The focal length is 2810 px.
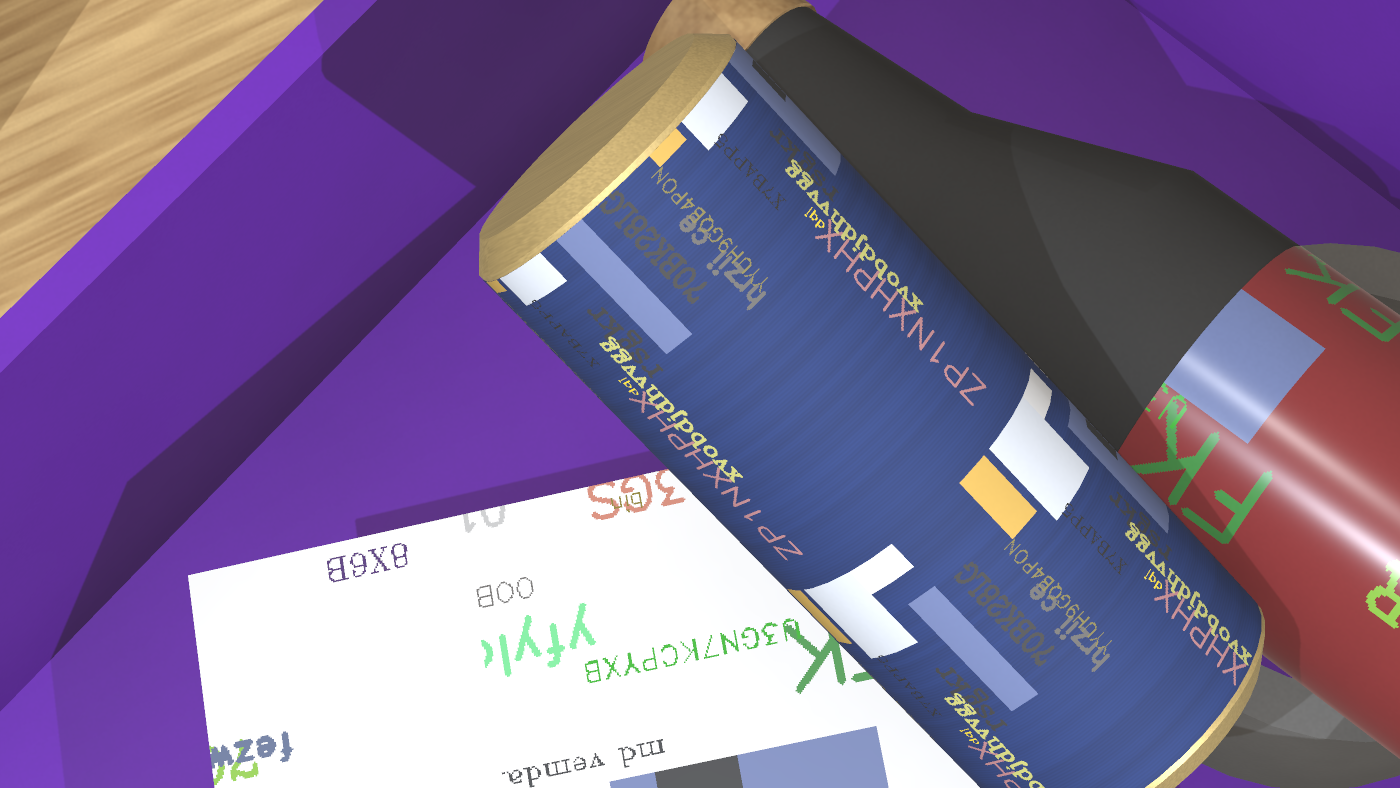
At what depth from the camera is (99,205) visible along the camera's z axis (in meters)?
0.591

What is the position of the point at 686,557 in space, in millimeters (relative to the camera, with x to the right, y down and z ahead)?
(-2, 28, 487)

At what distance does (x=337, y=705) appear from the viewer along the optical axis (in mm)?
491

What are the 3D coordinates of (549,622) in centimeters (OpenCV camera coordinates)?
(-2.6, 4.0, 48.8)

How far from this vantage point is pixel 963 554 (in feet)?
1.380

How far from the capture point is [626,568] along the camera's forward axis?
489 mm

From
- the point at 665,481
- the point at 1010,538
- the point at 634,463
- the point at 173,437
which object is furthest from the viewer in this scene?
the point at 634,463

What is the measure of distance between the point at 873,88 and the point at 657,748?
122mm

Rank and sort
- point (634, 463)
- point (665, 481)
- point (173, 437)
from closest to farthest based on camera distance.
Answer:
point (665, 481)
point (173, 437)
point (634, 463)

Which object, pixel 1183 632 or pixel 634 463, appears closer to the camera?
pixel 1183 632

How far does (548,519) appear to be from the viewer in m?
0.493

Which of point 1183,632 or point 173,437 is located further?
point 173,437

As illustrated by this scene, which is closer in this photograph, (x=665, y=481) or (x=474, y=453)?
(x=665, y=481)

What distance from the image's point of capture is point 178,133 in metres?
0.596

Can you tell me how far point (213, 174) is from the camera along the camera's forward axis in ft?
1.531

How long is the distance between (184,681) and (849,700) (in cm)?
15.0

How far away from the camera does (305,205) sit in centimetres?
50.6

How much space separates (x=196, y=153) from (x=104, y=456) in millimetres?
73

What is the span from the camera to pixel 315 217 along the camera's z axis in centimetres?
51.4

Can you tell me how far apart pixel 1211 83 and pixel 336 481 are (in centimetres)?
20.1

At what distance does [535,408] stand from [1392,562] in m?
0.192

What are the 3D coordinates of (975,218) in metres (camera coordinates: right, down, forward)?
(0.047, -0.030, 0.480)

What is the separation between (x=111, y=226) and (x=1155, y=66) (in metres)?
0.238
